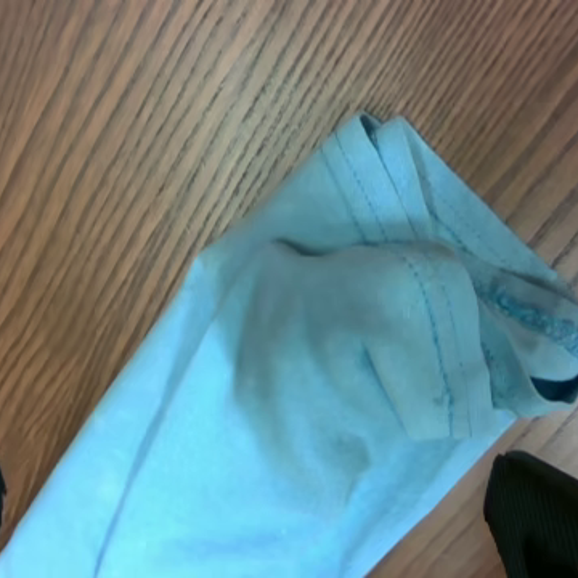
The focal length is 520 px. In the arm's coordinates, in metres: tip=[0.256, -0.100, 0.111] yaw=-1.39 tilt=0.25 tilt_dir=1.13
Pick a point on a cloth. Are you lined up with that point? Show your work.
Cloth: at (368, 329)
Where the gripper would land: (293, 330)
Error right in the picture ≈ 0.023 m
Error up in the picture ≈ 0.004 m
Picture right, in the arm's axes = (cos(yaw), sin(yaw)) = (cos(-1.39), sin(-1.39)) = (0.180, -0.984)
Picture up, in the arm's axes = (-sin(yaw), cos(yaw)) = (0.984, 0.180)
Move = error right × picture right + error up × picture up = 0.023 × (0.180, -0.984) + 0.004 × (0.984, 0.180) = (0.008, -0.022) m
New position = tip + move = (0.256, -0.100) + (0.008, -0.022) = (0.264, -0.122) m
Length of the move = √(0.008² + (-0.022)²) = 0.023 m
Lined up (within 0.02 m)? 0.023 ≥ 0.02, so no
